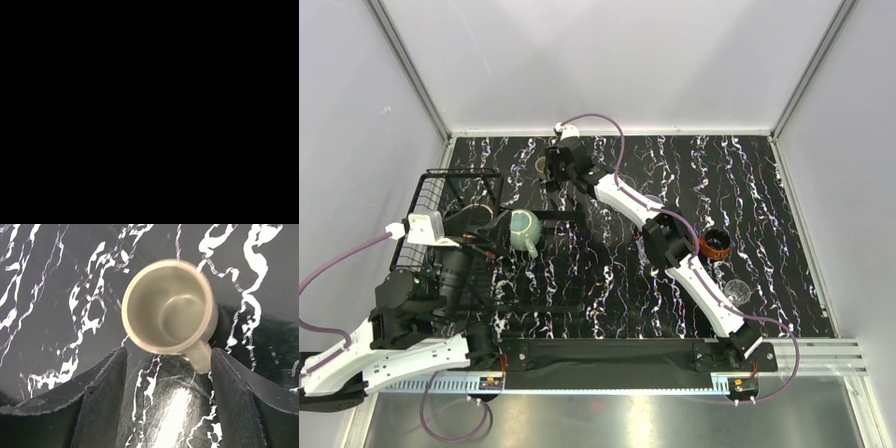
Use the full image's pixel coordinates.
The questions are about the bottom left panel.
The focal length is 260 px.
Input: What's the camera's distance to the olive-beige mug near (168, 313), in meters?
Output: 0.231 meters.
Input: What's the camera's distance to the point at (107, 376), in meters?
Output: 0.108 meters.
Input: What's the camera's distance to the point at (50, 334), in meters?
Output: 0.287 meters.
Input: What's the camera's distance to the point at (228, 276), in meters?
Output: 0.218 meters.
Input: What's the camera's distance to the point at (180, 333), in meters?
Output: 0.226 meters.
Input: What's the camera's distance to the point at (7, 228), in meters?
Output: 0.346 meters.
